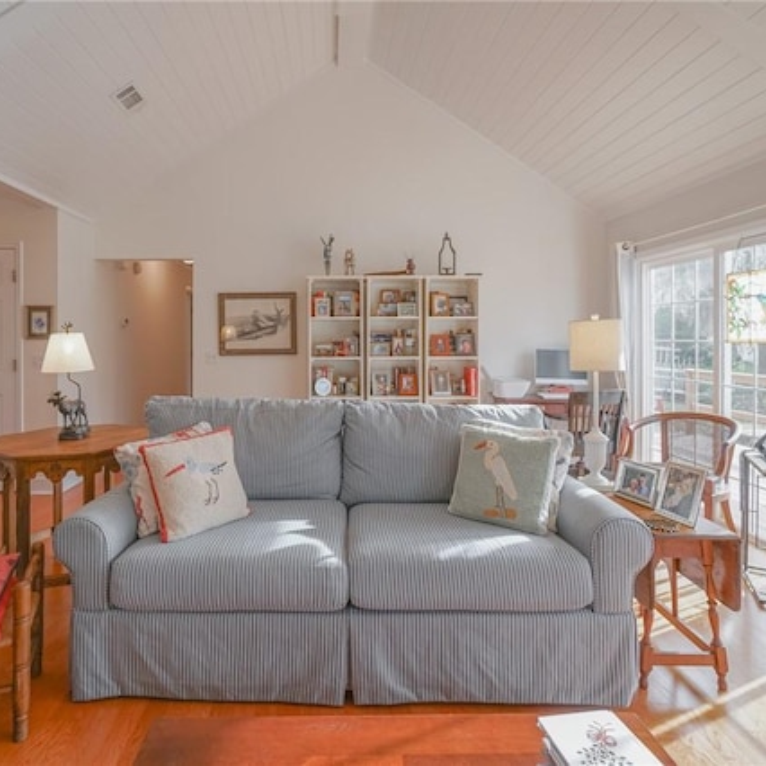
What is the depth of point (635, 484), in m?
2.234
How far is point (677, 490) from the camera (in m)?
2.061
